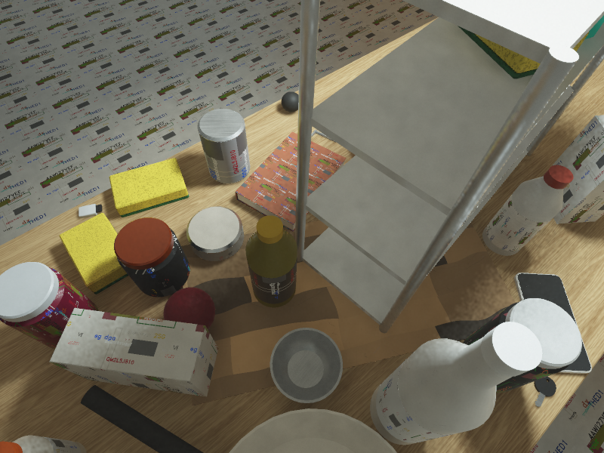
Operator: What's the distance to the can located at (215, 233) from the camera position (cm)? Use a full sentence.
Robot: The scene depth at the can located at (215, 233) is 58.3 cm.
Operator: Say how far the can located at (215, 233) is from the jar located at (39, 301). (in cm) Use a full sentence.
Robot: As the crow flies, the can located at (215, 233) to the jar located at (39, 301) is 23.5 cm.
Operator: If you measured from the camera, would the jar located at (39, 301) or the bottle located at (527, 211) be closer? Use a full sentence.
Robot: Depth-wise, of the jar located at (39, 301) and the bottle located at (527, 211), the nearer is the jar.
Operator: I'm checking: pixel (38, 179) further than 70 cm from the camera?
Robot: Yes.
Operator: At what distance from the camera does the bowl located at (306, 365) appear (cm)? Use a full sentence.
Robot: The bowl located at (306, 365) lies at roughly 51.3 cm from the camera.
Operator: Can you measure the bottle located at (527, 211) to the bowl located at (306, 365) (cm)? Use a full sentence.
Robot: From the bottle located at (527, 211) to the bowl located at (306, 365) it is 36.7 cm.
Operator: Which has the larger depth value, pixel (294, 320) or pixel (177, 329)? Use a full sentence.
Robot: Between pixel (294, 320) and pixel (177, 329), the object deeper in the scene is pixel (294, 320).
